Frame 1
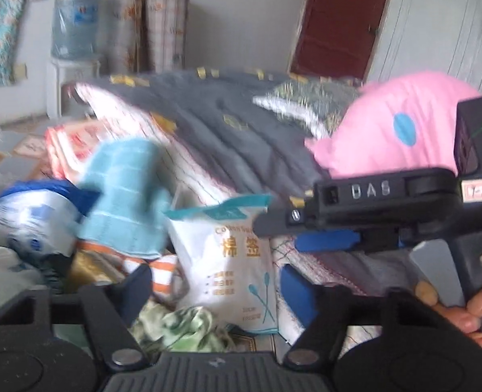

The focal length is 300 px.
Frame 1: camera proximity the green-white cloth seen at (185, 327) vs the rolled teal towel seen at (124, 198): The green-white cloth
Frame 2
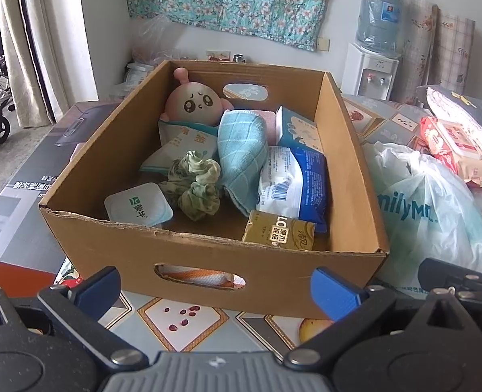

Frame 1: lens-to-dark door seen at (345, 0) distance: 217.1 cm
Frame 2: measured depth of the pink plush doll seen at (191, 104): 46.4 cm
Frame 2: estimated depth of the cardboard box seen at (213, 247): 20.5 cm
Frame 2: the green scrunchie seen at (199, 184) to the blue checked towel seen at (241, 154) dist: 7.0 cm
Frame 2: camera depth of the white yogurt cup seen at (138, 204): 31.4 cm
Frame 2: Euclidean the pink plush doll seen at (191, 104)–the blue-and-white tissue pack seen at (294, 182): 21.9 cm
